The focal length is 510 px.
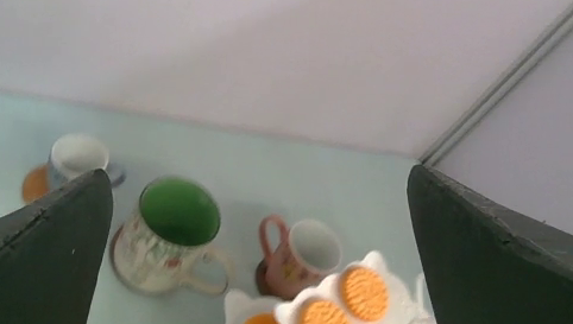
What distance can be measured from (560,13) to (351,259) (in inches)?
23.32

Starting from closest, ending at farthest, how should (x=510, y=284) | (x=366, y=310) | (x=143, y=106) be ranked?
(x=510, y=284), (x=366, y=310), (x=143, y=106)

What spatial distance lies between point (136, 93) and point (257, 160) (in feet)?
0.803

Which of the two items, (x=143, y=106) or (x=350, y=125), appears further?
(x=350, y=125)

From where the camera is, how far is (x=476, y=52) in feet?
3.151

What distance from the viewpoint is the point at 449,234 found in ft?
0.385

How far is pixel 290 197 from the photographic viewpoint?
0.903m

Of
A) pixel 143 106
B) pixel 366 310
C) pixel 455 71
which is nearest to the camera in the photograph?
pixel 366 310

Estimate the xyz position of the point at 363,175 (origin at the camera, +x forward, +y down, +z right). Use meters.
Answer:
(1.050, 0.024, 0.154)

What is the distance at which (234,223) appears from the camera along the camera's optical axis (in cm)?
80.3

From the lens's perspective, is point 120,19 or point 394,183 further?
point 394,183

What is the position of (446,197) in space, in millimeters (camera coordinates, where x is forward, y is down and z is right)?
(120, 8, 37)

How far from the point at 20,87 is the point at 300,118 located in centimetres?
48.5

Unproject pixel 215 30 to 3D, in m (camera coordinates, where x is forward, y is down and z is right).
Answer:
(0.759, -0.201, -0.107)

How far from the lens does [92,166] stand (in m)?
0.665

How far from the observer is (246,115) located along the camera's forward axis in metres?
0.926

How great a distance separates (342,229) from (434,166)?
0.387m

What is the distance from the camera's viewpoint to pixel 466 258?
10.9cm

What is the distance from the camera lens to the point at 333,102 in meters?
0.963

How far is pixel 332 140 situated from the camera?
41.60 inches

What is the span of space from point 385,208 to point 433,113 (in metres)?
0.231

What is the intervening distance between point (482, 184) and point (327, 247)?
0.509m

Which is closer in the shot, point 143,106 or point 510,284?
point 510,284
